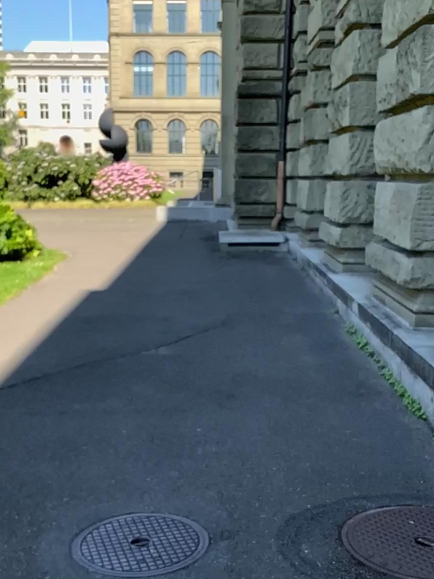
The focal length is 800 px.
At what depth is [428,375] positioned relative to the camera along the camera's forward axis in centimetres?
449

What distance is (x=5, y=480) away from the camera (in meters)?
3.73

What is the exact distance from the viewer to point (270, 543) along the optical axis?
10.2 ft

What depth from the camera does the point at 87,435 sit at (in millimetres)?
4316

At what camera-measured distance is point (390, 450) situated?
13.5ft

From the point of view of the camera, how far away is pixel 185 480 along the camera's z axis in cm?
375

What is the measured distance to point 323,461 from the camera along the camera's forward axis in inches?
156

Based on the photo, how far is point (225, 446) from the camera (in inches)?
163

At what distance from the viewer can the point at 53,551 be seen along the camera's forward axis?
121 inches
